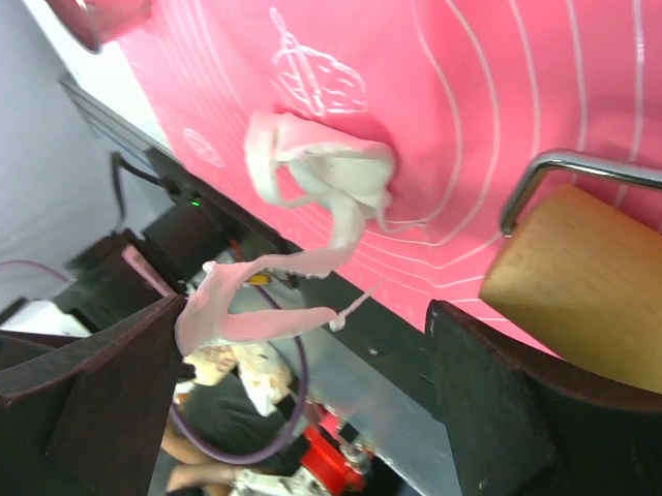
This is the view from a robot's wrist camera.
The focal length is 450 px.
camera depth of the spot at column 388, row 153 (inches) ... 6.8
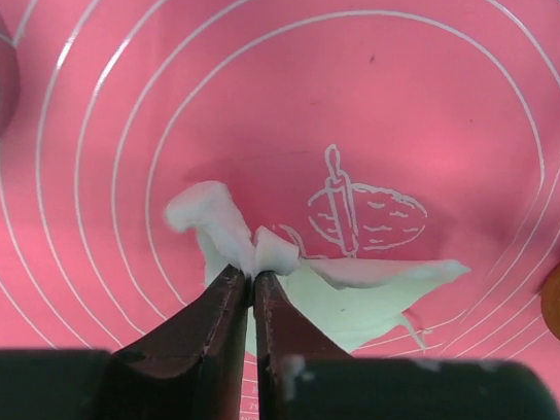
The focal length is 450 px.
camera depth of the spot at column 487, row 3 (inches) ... 5.3
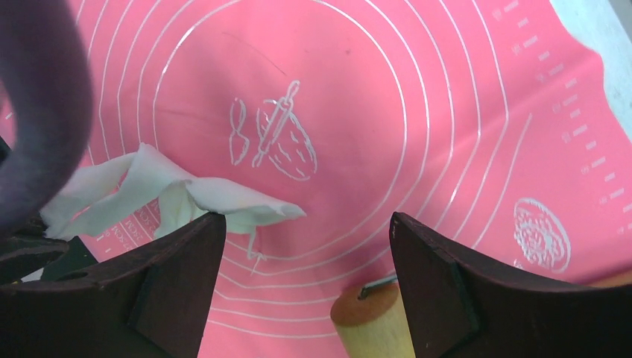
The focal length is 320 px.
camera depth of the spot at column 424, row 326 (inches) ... 4.1
